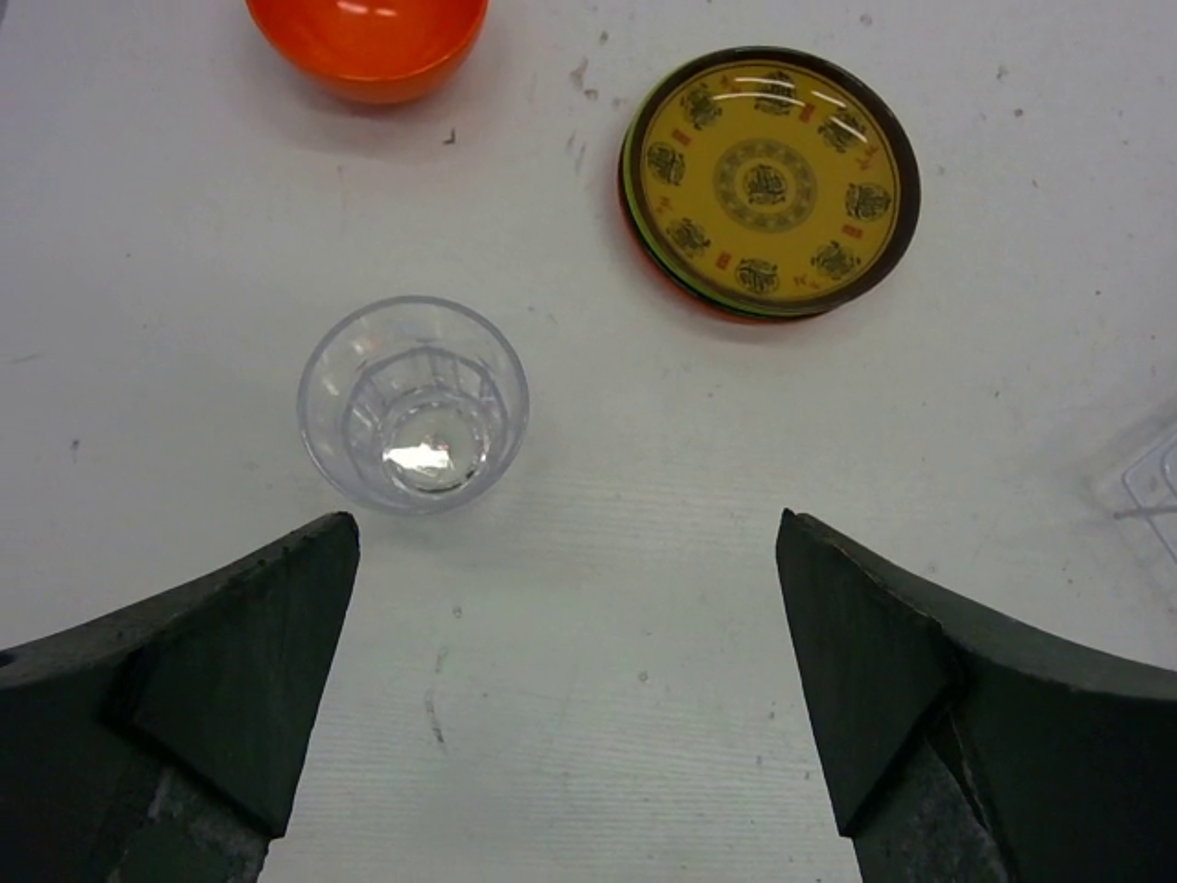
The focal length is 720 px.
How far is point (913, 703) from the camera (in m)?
0.09
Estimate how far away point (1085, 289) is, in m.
0.41
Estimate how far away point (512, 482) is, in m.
0.35
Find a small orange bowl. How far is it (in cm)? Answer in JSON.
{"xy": [374, 50], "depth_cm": 36.5}
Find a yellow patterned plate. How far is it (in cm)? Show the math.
Location: (769, 173)
Endpoints: (636, 115), (904, 249)
Span in pixels = sqrt((904 - 636)**2 + (249 - 115)**2) = 300 px
Real span ~ 15.4 cm
Distance from the camera = focal length * real span / span in pixels = 720 * 15.4 / 300 = 37.0 cm
